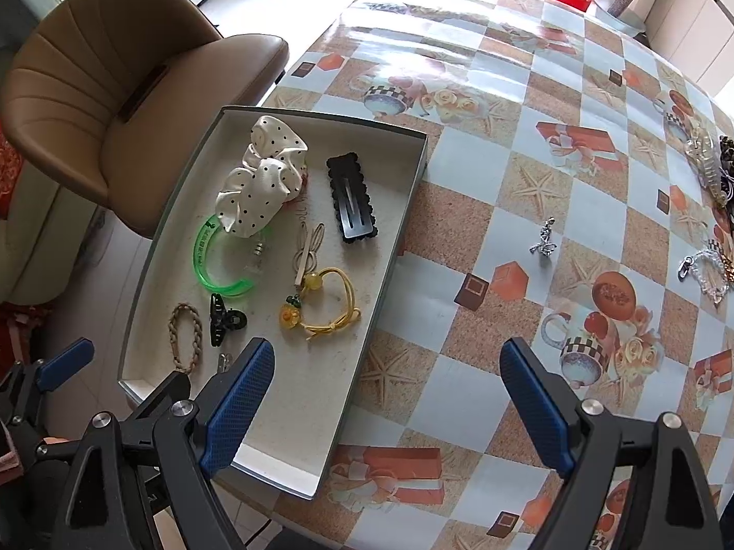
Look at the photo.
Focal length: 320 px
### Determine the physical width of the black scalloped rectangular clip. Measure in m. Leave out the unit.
0.028

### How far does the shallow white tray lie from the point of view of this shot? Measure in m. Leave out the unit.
0.213

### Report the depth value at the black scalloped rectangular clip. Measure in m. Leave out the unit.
0.252

